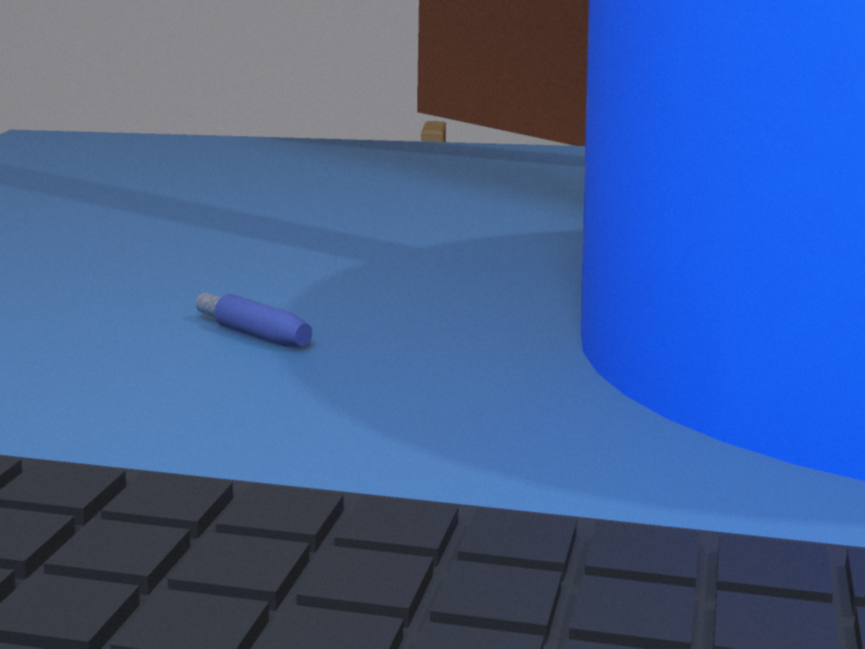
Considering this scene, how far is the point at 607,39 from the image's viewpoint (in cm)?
31.9

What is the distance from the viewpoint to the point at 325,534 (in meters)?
0.219

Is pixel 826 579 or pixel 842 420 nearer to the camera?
pixel 826 579

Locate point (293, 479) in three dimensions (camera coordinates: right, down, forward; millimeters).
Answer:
(-27, 30, 276)

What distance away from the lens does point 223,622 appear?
0.186 m

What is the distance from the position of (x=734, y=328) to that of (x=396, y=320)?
11.7cm

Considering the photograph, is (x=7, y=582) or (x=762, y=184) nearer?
(x=7, y=582)

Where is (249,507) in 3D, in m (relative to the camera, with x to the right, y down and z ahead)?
(-0.029, 0.029, 0.222)

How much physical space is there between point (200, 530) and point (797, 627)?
9.1 cm

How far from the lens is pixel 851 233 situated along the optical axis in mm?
269

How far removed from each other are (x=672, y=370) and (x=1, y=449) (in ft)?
0.472

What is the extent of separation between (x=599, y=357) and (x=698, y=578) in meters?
0.136

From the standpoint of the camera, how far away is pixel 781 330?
0.284 m

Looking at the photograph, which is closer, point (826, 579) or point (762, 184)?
point (826, 579)

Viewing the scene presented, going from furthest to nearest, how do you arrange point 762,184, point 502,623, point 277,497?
point 762,184 > point 277,497 > point 502,623

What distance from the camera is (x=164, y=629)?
0.604ft

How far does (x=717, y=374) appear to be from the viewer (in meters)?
0.298

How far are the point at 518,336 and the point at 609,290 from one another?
0.149ft

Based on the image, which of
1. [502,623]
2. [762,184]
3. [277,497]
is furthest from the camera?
[762,184]

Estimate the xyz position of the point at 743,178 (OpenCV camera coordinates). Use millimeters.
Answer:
(63, -29, 282)

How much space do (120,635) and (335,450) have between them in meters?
0.111

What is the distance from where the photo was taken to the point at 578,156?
640 mm

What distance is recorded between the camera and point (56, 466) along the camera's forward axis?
0.236m
